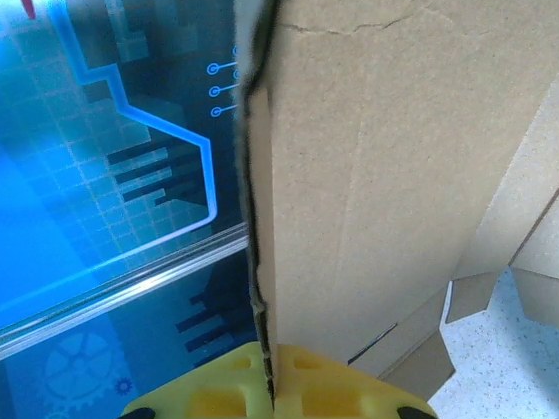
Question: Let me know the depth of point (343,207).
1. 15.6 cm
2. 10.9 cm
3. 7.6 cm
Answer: 2

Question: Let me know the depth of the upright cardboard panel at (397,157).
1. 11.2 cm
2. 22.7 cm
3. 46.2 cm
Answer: 1

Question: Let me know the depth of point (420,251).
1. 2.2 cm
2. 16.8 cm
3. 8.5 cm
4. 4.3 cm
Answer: 2

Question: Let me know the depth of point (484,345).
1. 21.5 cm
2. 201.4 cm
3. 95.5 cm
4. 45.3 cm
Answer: 4

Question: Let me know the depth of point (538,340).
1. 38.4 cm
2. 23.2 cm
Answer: 1

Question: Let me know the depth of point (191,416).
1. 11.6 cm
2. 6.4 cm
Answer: 2

